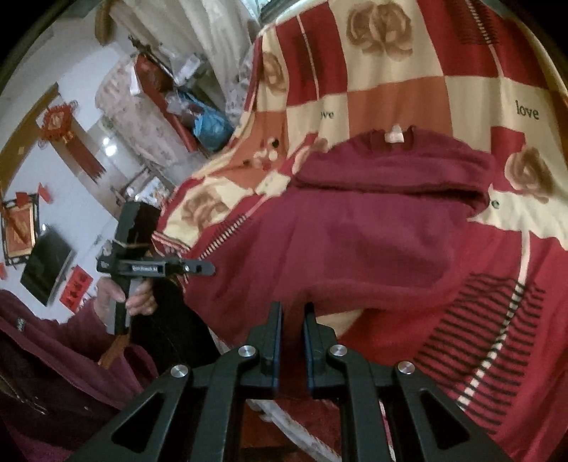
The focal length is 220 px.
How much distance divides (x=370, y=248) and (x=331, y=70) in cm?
48.2

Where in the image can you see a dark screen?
[48, 269]

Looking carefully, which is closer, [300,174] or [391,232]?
[391,232]

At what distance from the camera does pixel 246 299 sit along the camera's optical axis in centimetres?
28.6

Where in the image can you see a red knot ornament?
(59,124)

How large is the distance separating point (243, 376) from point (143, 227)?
28.9 centimetres

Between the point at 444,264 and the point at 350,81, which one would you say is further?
the point at 350,81

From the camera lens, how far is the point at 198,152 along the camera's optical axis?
51.67 inches

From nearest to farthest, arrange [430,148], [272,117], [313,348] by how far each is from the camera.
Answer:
[313,348]
[430,148]
[272,117]

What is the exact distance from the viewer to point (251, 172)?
0.685 m

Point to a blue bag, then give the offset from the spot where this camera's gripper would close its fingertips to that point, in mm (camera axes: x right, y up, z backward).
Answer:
(211, 129), offset (-393, 667, -857)

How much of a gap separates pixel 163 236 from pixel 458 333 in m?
0.727

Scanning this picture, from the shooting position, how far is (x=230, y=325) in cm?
27.7

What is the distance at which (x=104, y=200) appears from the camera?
4.194 ft

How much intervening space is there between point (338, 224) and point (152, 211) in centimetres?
27.6

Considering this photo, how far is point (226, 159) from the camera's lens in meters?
0.700

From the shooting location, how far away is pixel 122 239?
0.230 metres

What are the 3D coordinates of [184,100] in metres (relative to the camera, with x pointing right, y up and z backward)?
(-0.557, 0.814, -0.906)

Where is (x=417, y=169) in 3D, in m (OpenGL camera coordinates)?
(0.198, 0.119, -0.271)

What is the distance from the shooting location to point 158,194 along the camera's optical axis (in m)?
1.344
